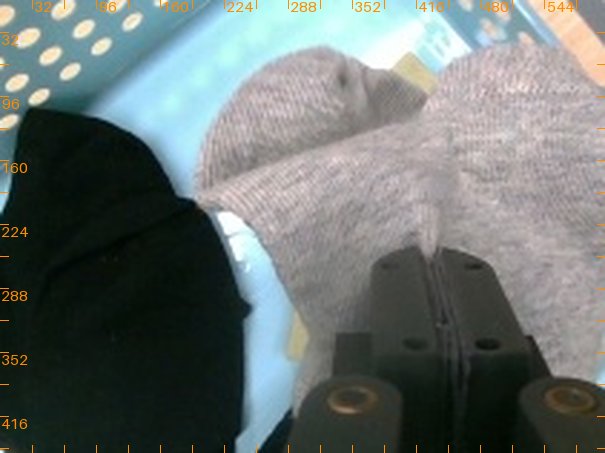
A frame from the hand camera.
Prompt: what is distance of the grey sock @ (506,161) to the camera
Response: It's 11.1 centimetres away.

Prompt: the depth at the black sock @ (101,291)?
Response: The black sock @ (101,291) sits about 24.8 centimetres away.

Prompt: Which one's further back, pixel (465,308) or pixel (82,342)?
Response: I'd go with pixel (82,342).

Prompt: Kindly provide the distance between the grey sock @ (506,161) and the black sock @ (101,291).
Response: Straight line: 18.2 centimetres.

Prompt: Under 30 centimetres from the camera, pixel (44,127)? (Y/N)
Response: Y

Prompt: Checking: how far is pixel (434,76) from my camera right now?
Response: Roughly 26.2 centimetres.

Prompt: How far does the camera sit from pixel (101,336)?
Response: About 24.9 centimetres.

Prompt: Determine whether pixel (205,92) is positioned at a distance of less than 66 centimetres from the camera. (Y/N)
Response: Y

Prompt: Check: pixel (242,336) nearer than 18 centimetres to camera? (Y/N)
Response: N

